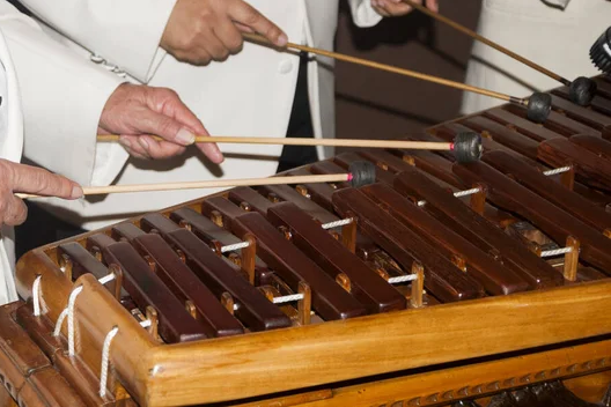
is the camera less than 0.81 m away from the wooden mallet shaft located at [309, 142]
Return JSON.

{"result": false}

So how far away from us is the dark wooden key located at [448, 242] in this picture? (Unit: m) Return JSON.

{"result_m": 1.61}

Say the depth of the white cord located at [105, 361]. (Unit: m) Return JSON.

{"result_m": 1.44}

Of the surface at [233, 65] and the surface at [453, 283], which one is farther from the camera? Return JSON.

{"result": "surface at [233, 65]"}

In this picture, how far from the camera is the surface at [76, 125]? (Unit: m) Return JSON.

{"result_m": 1.90}

